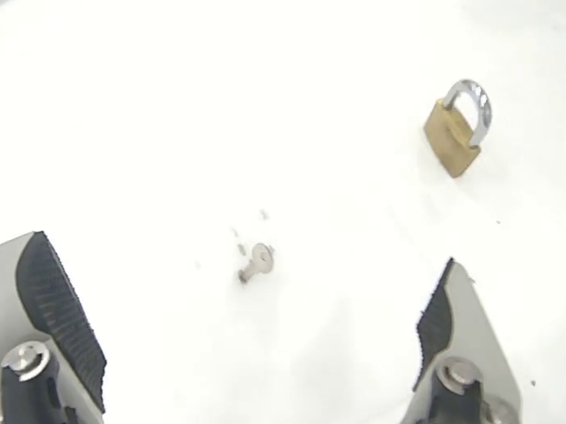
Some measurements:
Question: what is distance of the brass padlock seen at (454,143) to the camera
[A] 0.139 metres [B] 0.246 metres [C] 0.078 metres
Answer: [B]

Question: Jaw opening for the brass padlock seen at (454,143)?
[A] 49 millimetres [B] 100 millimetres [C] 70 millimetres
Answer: [A]

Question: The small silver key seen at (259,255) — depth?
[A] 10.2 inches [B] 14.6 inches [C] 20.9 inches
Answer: [A]

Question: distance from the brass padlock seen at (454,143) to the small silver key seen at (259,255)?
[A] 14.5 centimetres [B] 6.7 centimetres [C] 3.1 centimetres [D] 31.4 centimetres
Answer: [A]

